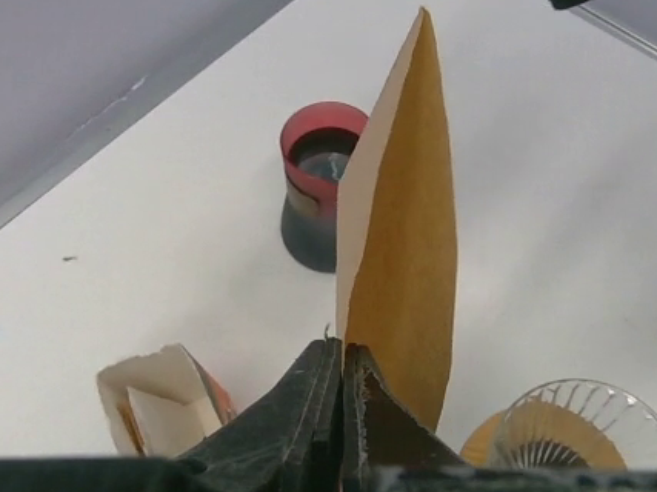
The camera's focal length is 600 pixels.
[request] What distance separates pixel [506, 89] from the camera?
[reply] 63.2 cm
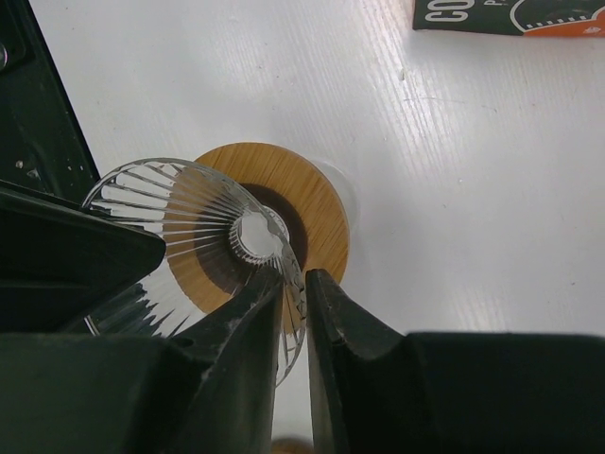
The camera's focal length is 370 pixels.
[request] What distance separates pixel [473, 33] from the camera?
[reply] 27.1 cm
